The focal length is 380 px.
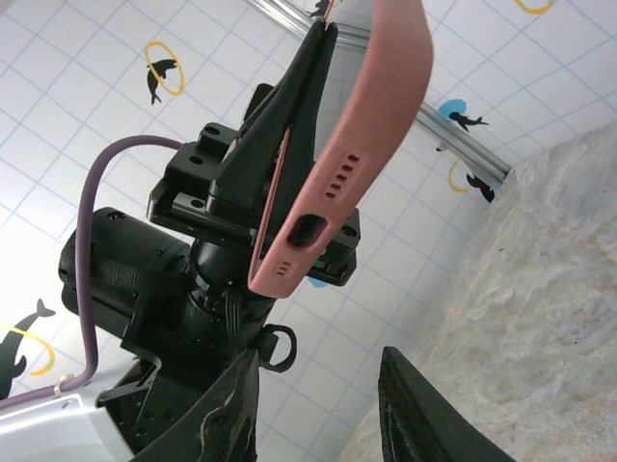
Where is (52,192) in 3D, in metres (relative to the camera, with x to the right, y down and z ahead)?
(-0.461, -0.069, 0.663)

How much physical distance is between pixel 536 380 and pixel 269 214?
36.7 centimetres

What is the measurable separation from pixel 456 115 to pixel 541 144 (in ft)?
0.534

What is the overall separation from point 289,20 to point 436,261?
0.563 m

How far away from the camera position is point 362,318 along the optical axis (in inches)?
28.71

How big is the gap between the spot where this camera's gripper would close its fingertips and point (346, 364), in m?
0.661

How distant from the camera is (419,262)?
0.759m

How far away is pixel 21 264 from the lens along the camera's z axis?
0.647 meters

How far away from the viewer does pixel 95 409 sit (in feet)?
0.789

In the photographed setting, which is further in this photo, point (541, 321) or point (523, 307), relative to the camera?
point (523, 307)

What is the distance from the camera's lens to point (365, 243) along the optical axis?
746 mm

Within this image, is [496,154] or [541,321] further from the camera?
[496,154]

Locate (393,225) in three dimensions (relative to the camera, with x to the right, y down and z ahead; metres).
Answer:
(0.164, -0.012, 0.759)

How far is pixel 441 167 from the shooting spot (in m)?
0.789

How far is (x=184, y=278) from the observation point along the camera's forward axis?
227mm

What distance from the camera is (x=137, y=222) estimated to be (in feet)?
0.785

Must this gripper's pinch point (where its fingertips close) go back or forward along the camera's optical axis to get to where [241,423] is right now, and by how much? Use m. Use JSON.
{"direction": "back", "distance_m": 0.021}

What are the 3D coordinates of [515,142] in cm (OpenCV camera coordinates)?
(38.6, -16.9, 71.1)

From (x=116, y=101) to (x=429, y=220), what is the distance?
0.647 m

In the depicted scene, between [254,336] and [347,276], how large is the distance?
0.081 meters

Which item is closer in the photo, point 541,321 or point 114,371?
point 114,371

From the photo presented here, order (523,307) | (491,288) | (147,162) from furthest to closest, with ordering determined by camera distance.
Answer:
(147,162) → (491,288) → (523,307)

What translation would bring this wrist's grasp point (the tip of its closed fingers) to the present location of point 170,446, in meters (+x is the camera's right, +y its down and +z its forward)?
(-0.023, -0.003, -0.041)

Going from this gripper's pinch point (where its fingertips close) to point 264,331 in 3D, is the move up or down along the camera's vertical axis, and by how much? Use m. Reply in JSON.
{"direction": "down", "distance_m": 0.033}

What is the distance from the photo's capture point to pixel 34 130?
0.666 meters

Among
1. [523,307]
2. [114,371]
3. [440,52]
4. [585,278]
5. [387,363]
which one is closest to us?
[387,363]

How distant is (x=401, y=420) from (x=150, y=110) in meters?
0.755
